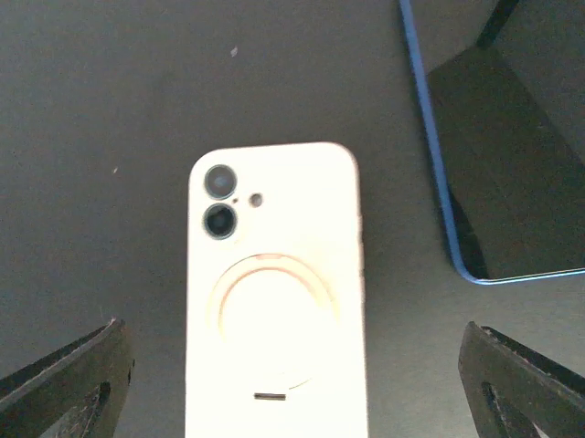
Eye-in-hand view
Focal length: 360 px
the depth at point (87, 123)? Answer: 19 cm.
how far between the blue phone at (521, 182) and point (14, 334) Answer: 25 cm.
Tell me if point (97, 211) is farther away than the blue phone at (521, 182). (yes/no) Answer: Yes.
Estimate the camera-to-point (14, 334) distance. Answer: 18 cm.
